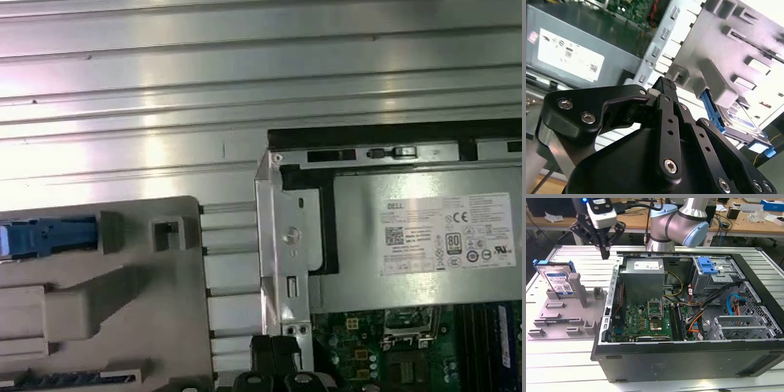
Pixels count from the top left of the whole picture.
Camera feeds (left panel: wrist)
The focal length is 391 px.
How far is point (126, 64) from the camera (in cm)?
38.2
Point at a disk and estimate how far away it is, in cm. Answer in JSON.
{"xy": [44, 238], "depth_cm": 24.3}
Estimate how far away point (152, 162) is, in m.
0.378
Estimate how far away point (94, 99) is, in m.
0.380
